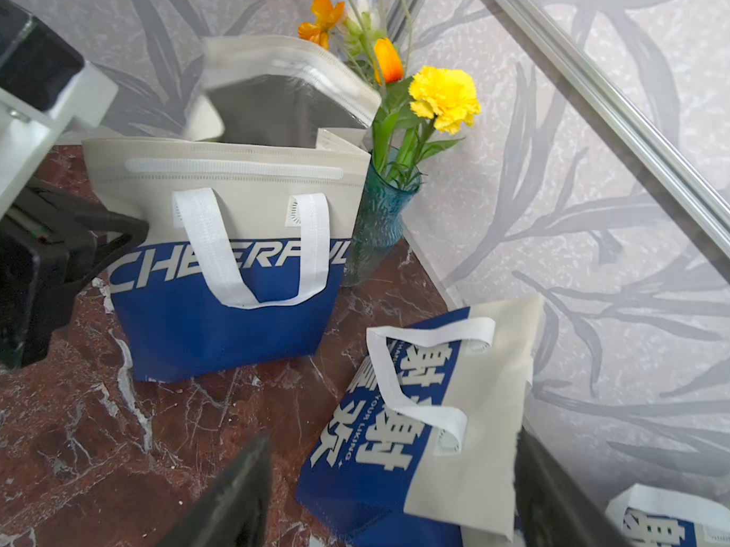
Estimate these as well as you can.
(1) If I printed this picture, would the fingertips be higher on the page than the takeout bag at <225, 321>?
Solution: No.
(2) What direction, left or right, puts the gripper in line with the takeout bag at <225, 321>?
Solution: It's left for the takeout bag at <225, 321>.
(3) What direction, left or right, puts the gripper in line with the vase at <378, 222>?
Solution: It's left for the vase at <378, 222>.
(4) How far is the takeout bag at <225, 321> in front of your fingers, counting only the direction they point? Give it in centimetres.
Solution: 20.9cm in the pointing direction.
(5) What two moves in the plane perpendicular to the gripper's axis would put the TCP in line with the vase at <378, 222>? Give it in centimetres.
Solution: It's 2.1cm to the left and 10.6cm down in the gripper's frame.
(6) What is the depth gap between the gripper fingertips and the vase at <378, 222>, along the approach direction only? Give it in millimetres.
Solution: Estimated 392mm.
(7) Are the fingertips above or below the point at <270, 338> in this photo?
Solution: In the photo, the fingertips are below the point at <270, 338>.
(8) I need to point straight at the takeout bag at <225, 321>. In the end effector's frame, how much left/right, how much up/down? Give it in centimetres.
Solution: It's 15.9cm to the left and 12.3cm down.
